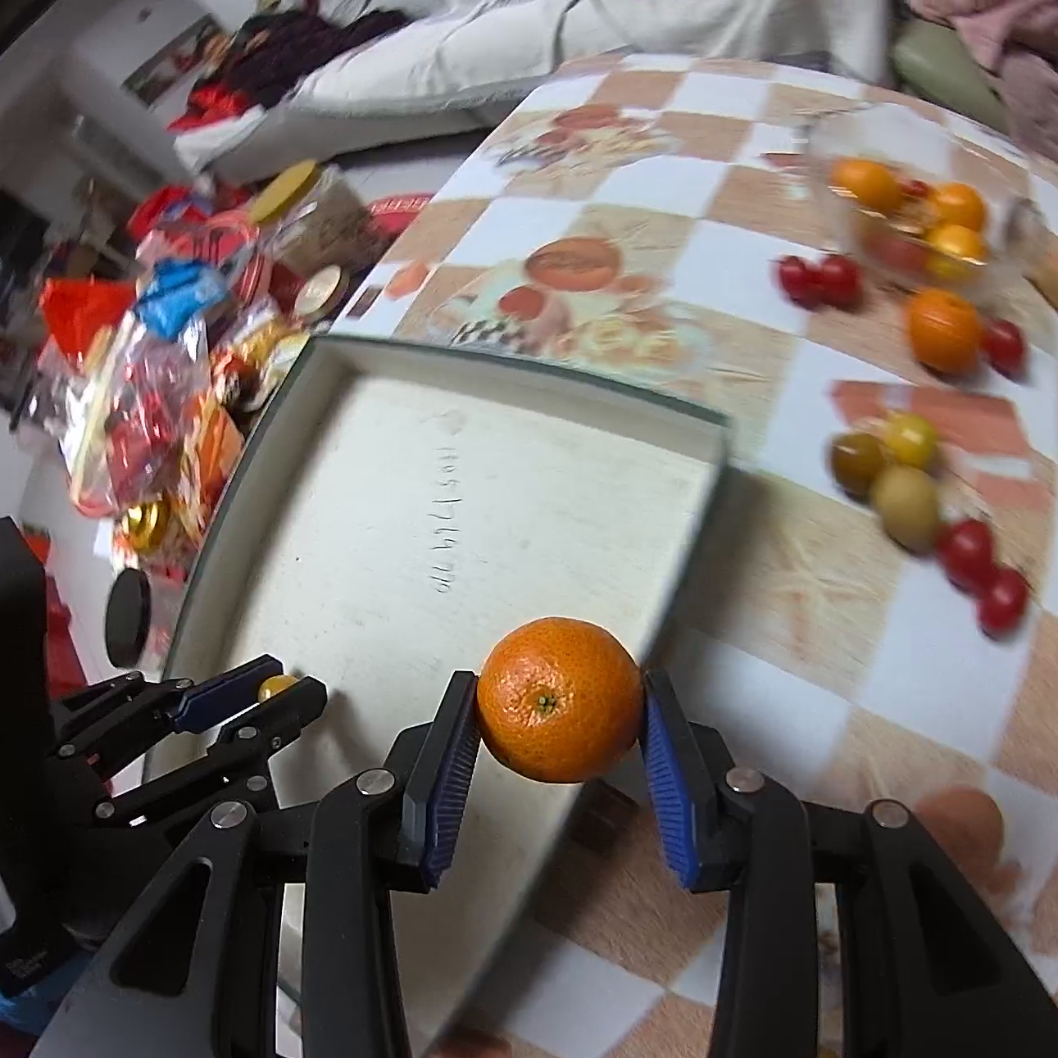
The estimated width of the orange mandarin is 4 centimeters.
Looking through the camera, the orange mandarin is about 10 centimeters away.
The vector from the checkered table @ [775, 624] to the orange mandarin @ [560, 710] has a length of 10 centimeters.
